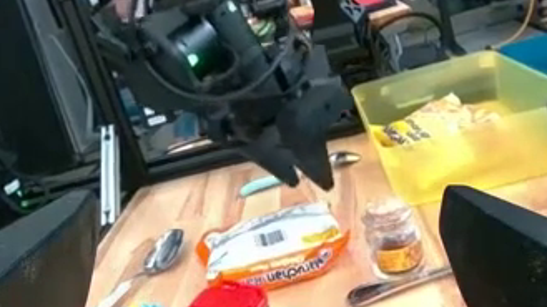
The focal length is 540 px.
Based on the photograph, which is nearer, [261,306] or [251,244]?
[261,306]

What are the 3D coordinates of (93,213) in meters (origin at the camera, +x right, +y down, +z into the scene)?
(-0.034, 0.011, 0.101)

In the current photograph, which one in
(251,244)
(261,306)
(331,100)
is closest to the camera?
(261,306)

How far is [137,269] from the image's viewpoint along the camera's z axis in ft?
1.880

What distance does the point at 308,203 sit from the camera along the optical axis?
607 mm

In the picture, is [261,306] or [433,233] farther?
[433,233]

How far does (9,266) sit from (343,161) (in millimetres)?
630

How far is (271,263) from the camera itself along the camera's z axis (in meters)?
0.473

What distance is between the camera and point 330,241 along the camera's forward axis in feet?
1.576

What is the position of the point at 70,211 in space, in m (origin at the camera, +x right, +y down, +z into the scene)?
(-0.035, 0.010, 0.090)

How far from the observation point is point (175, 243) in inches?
23.26

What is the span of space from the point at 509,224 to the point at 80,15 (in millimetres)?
770

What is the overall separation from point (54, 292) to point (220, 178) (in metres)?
0.683

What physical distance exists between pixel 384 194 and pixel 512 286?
49.2 centimetres

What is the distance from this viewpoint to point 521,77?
1.972 ft

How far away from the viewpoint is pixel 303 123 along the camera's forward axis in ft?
1.483

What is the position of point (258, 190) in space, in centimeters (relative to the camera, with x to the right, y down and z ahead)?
(-2.0, 4.5, 67.5)

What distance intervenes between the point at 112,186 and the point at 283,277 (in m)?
0.375

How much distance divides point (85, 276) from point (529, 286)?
73mm

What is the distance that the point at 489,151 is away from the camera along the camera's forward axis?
50.7cm

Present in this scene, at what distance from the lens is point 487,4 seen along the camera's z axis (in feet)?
13.229

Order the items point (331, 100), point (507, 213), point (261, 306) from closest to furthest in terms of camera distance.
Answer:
point (507, 213) → point (261, 306) → point (331, 100)

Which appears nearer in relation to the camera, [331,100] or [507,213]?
[507,213]
